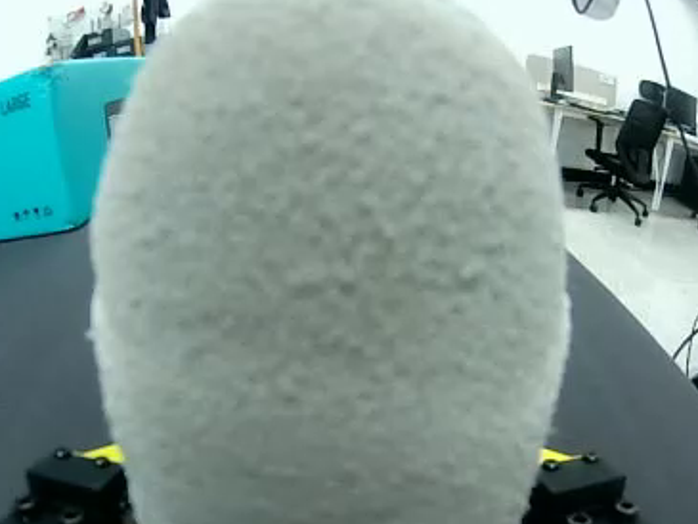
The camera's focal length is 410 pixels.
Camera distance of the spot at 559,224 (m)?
Roughly 0.047 meters from the viewpoint.
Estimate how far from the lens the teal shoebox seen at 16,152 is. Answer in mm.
I'd say 261 millimeters.
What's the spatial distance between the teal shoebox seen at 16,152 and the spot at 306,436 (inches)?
My estimate is 15.2 inches.
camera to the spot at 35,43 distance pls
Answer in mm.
The depth is 2367 millimeters.
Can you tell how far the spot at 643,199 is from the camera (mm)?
It's about 2903 millimeters away.
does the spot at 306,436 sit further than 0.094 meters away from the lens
No.
